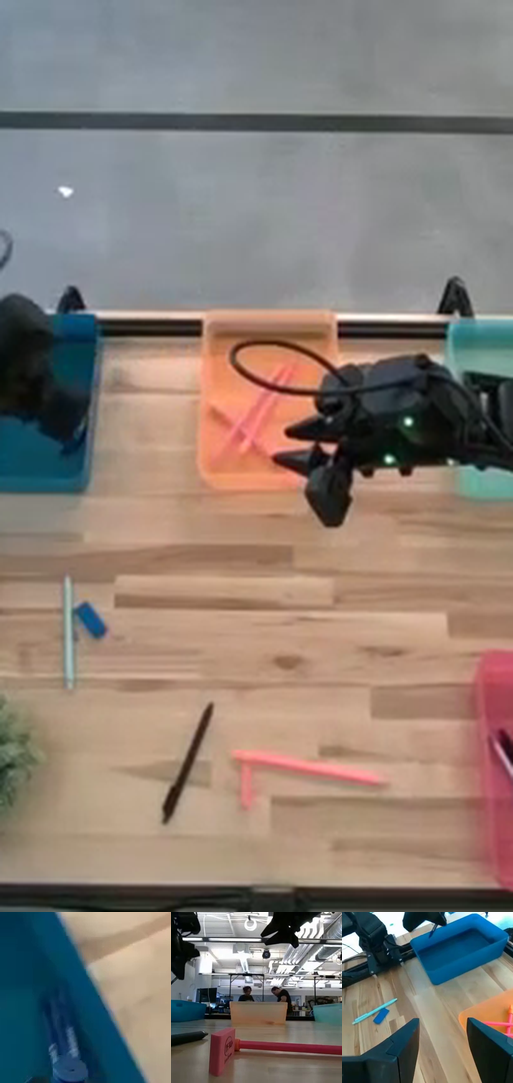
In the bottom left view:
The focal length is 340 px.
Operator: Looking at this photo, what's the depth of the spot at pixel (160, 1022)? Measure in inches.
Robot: about 10.8 inches
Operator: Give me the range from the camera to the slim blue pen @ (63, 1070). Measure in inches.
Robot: about 3.1 inches
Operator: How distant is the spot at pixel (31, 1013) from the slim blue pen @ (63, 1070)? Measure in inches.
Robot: about 7.5 inches
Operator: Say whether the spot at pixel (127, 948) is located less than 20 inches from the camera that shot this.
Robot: yes
